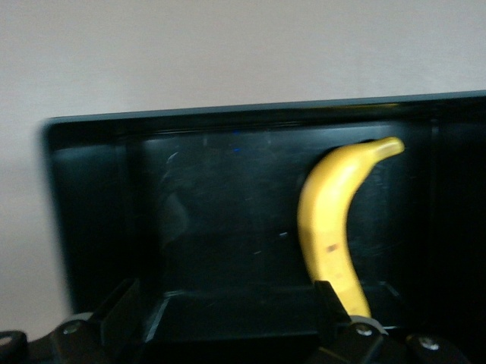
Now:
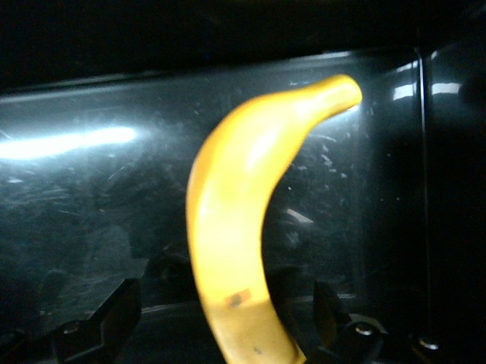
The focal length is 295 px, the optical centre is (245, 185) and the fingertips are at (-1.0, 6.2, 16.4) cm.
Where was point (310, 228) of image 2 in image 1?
[363, 216]
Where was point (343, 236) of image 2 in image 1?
[382, 221]
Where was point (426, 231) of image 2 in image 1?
[429, 222]
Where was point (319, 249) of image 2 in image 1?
[367, 228]
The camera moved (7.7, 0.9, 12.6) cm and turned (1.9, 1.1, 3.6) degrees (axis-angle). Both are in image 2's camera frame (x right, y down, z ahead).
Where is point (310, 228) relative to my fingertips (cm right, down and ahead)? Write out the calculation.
Match in image 1: (363, 216)
Lens distortion: small
With the camera's turn undone = (363, 216) rotated by (-1.9, -1.1, -3.6) degrees = (359, 218)
Disparity in x = 359 - 310 = 49 px
Pixels from centre = 359 - 245 = 114 px
Depth = (focal length * move right - pixels from centre * move ahead) / disparity = (295 * 7.7 - 114 * 12.6) / 49 = (2271.5 - 1436.4) / 49 = 835.1 / 49 = 17.0 cm
Right of the camera = (x - centre x) * depth / focal length = (310 - 245) * 17.0 / 295 = 3.7 cm
Down from the camera = (y - centre y) * depth / focal length = (228 - 185) * 17.0 / 295 = 2.5 cm
From the fingertips = (right, down, depth) - fingertips = (3.7, 2.5, 17.0) - (-1.0, 6.2, 16.4) = (4.7, -3.7, 0.6) cm
Is that point where the fingertips would close? no
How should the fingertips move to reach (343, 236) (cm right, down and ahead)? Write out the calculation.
Match in image 1: (382, 221)
Lens distortion: small
With the camera's turn undone = (382, 221) rotated by (-1.9, -1.1, -3.6) degrees = (378, 222)
Disparity in x = 378 - 343 = 35 px
Pixels from centre = 378 - 245 = 133 px
Depth = (focal length * move right - pixels from centre * move ahead) / disparity = (295 * 7.7 - 133 * 12.6) / 35 = (2271.5 - 1675.8) / 35 = 595.7 / 35 = 17.0 cm
Right of the camera = (x - centre x) * depth / focal length = (343 - 245) * 17.0 / 295 = 5.6 cm
Down from the camera = (y - centre y) * depth / focal length = (236 - 185) * 17.0 / 295 = 2.9 cm
From the fingertips = (right, down, depth) - fingertips = (5.6, 2.9, 17.0) - (-1.0, 6.2, 16.4) = (6.6, -3.3, 0.6) cm
Is that point where the fingertips would close? no
